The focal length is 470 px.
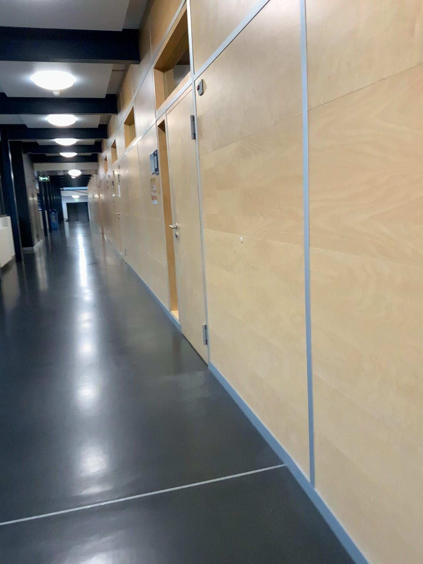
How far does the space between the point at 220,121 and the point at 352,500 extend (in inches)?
79.7

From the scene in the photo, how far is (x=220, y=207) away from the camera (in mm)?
2861

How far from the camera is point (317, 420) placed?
1.88 metres

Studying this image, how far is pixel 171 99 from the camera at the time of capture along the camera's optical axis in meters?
3.81

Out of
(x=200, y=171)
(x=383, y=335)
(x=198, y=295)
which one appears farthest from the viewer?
(x=198, y=295)

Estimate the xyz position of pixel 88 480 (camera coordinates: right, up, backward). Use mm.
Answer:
(-571, -953, -2180)

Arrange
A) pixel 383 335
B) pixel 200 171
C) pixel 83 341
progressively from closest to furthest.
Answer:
pixel 383 335
pixel 200 171
pixel 83 341

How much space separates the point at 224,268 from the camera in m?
2.91

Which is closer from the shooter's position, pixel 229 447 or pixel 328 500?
pixel 328 500

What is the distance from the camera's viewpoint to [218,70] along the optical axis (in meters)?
2.65

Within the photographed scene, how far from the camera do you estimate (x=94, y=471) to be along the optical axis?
225 cm

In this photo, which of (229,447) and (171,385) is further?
(171,385)

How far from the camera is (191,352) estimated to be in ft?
12.9

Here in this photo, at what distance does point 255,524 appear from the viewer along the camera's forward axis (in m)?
1.85

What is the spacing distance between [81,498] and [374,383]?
4.57 feet

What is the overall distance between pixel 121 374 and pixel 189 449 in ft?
3.96

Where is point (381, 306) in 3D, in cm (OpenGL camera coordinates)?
(50, -9, -137)

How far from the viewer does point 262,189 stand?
219cm

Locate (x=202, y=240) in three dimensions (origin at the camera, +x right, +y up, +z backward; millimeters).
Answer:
(-57, 259, -3404)

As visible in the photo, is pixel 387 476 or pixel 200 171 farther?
pixel 200 171

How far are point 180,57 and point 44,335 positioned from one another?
281 cm

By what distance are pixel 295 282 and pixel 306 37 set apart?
91cm

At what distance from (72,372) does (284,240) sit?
7.33 feet
